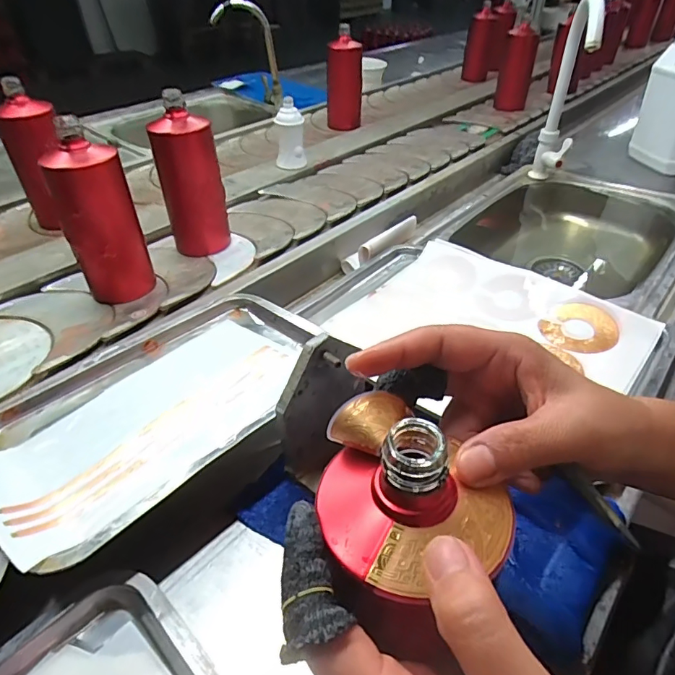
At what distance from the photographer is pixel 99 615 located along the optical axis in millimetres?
332

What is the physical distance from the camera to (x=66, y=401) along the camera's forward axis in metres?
0.447

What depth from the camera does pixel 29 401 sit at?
0.440 meters

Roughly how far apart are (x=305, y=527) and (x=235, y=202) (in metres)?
0.720

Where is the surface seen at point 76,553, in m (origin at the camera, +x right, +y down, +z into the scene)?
(-0.170, 0.141, 0.311)

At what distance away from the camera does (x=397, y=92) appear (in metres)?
1.427

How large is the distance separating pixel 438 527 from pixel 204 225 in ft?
1.993

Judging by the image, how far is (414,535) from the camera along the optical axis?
0.608 ft

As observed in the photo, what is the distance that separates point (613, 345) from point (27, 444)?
0.588 m

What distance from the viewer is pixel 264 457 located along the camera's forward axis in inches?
16.77

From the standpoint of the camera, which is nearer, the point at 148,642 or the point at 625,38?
the point at 148,642

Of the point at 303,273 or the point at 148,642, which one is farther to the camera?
the point at 303,273

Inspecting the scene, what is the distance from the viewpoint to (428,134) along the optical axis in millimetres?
1099

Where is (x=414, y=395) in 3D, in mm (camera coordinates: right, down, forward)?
(39, 30, 245)

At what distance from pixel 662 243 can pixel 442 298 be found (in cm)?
41.9

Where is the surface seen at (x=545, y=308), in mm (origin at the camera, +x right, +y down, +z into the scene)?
(255, -36, 583)

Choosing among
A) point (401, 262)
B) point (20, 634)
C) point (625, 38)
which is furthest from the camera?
point (625, 38)

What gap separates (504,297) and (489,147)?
1.774 ft

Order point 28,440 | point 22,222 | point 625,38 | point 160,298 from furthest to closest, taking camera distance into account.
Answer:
point 625,38 > point 22,222 > point 160,298 > point 28,440

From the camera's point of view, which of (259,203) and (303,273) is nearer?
(303,273)

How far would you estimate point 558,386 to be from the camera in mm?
223

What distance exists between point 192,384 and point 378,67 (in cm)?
144.1

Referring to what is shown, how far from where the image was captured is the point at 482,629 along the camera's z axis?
0.492 ft
